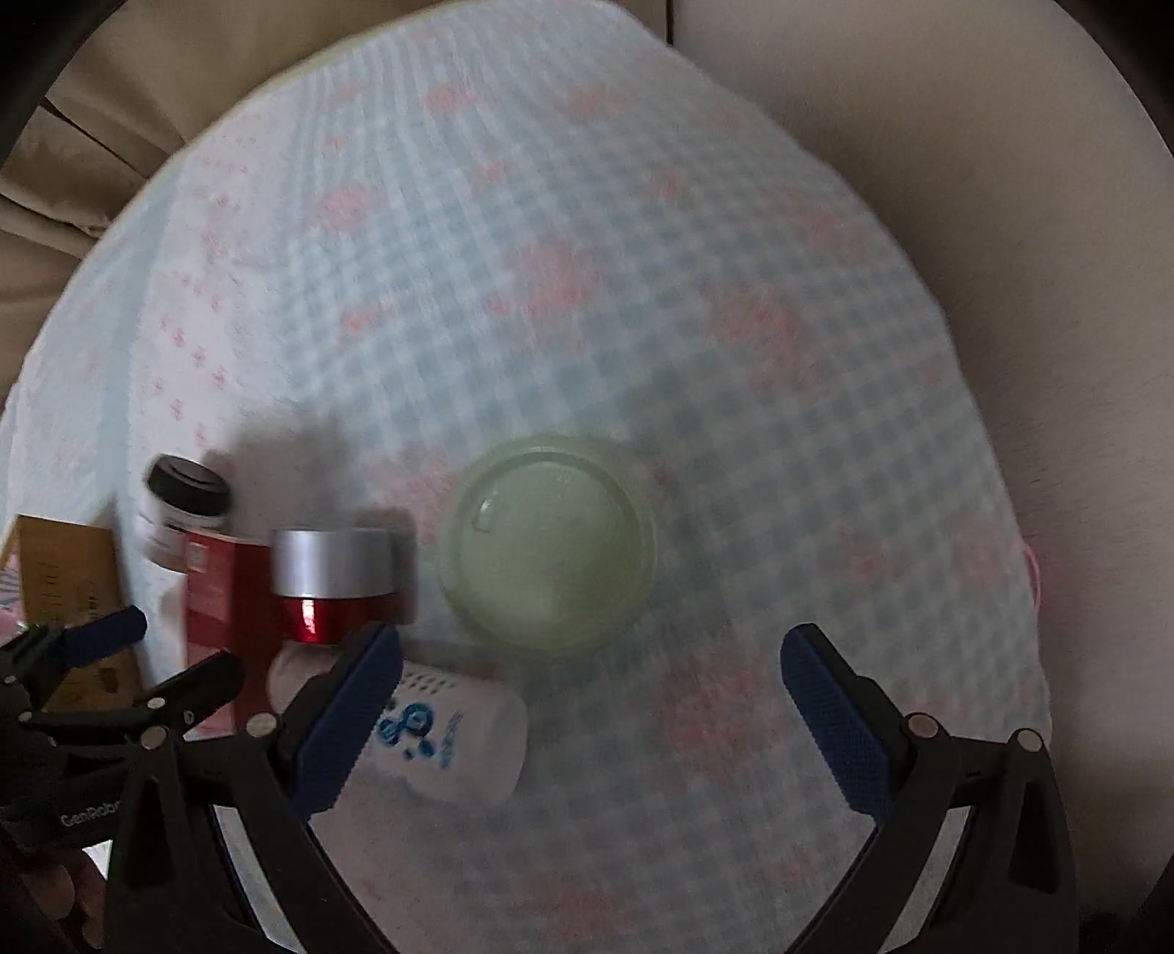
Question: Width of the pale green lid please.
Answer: 79 mm.

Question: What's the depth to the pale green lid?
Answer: 157 mm.

